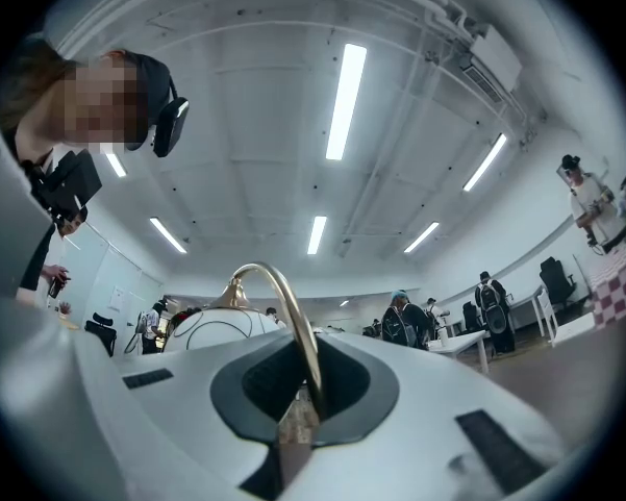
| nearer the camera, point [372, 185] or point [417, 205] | Point [372, 185]. |
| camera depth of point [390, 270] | 4.83m. |
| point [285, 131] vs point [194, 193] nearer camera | Point [285, 131]. |
